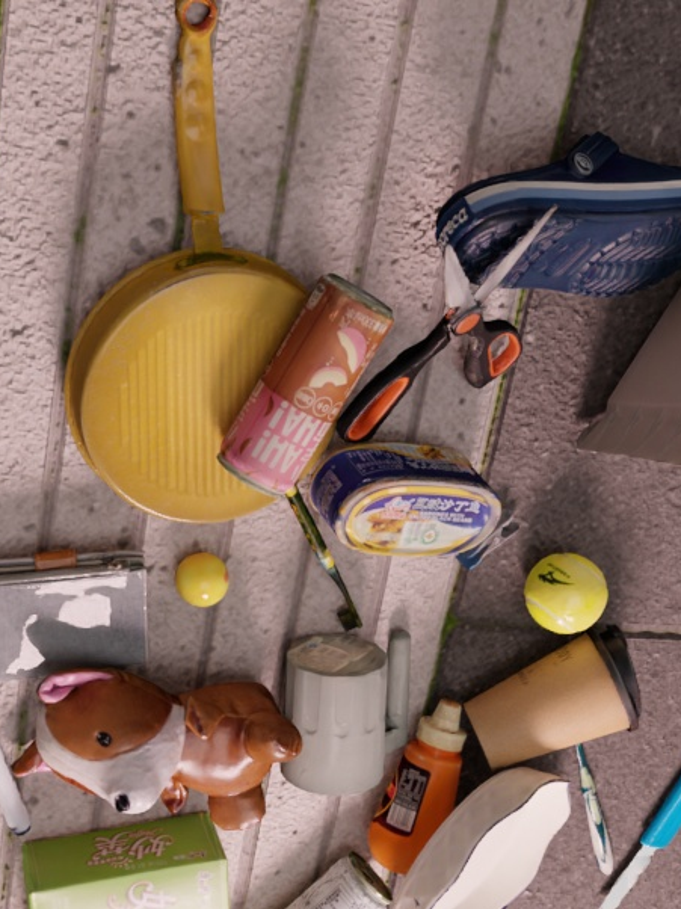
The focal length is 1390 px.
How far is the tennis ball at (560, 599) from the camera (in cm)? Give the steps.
Edge pixels: (523, 593), (608, 593)
Actual size ~ 6.9 cm
Size in the image = 608 - 523 = 85 px
Distance = focal length * actual size / size in the image = 1390 * 6.9 / 85 = 112.8 cm
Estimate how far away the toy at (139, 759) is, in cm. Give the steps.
Edge pixels: (39, 711), (299, 754)
Actual size ~ 19.7 cm
Size in the image = sqrt((299 - 39)**2 + (754 - 711)**2) = 264 px
Distance = focal length * actual size / size in the image = 1390 * 19.7 / 264 = 103.7 cm
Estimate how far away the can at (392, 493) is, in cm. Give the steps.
Edge pixels: (307, 499), (499, 499)
Actual size ~ 14.3 cm
Size in the image = 499 - 307 = 192 px
Distance = focal length * actual size / size in the image = 1390 * 14.3 / 192 = 103.5 cm
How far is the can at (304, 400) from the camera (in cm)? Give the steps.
Edge pixels: (365, 291), (248, 483)
Actual size ~ 15.2 cm
Size in the image = sqrt((365 - 248)**2 + (483 - 291)**2) = 225 px
Distance = focal length * actual size / size in the image = 1390 * 15.2 / 225 = 93.9 cm
